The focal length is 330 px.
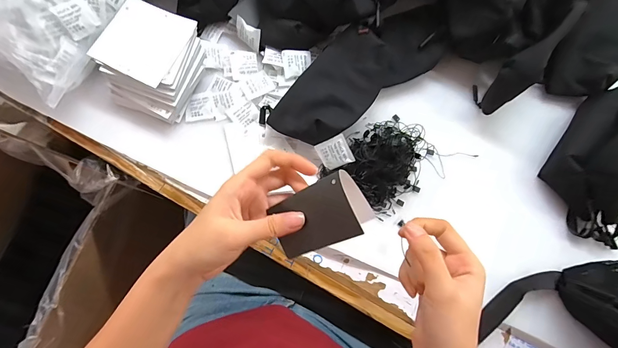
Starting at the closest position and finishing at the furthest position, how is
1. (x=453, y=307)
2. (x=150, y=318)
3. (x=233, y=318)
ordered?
1. (x=453, y=307)
2. (x=150, y=318)
3. (x=233, y=318)

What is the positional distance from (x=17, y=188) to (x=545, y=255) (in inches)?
45.59

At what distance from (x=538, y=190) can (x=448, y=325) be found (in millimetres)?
313

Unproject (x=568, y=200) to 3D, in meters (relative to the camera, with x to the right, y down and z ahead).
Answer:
(0.344, 0.035, 0.438)

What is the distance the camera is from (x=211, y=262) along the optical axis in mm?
259

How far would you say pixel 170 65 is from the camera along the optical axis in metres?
0.43

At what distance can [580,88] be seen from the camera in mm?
466

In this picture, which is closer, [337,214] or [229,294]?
[337,214]

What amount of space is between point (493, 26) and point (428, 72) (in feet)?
0.32

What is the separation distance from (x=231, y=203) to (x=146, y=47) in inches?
11.59

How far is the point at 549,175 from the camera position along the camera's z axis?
1.452ft

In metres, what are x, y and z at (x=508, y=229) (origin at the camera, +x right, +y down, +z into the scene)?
(0.267, 0.074, 0.443)

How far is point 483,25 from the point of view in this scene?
431 mm

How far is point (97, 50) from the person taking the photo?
0.43 metres

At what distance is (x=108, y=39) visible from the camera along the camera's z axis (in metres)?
0.43

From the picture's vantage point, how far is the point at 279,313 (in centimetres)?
39.2

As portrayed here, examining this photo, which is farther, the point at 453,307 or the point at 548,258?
the point at 548,258

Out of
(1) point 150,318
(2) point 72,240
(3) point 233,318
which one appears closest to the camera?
(1) point 150,318

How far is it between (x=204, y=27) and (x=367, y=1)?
24.1cm

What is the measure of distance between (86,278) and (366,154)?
0.55 metres

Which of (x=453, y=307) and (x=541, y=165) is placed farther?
(x=541, y=165)

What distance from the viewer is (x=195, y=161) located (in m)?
0.46

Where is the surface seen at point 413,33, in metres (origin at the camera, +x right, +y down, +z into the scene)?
(0.152, -0.205, 0.483)
